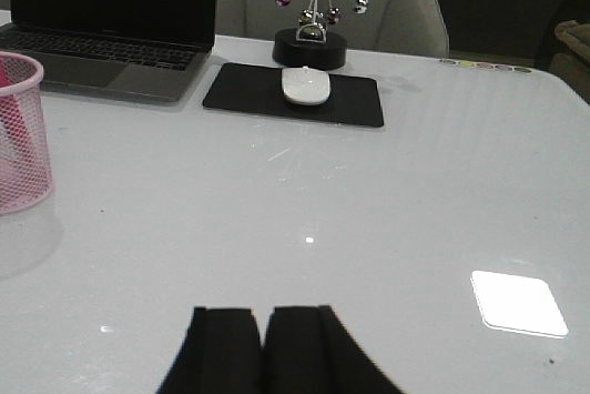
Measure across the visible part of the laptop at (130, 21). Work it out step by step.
True size ≈ 29.8 cm
Endpoints: (11, 14), (214, 26)
Size in pixels = √((214 - 11)² + (26 - 14)²) = 203 px
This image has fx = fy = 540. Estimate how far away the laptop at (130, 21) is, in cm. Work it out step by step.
Distance from the camera = focal length × true size / size in pixels = 540 × 29.8 / 203 = 79.3 cm
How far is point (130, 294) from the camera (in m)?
0.35
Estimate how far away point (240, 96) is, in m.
0.65
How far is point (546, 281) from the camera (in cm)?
39.7
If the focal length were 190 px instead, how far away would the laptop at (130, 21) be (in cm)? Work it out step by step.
Distance from the camera = focal length × true size / size in pixels = 190 × 29.8 / 203 = 27.9 cm
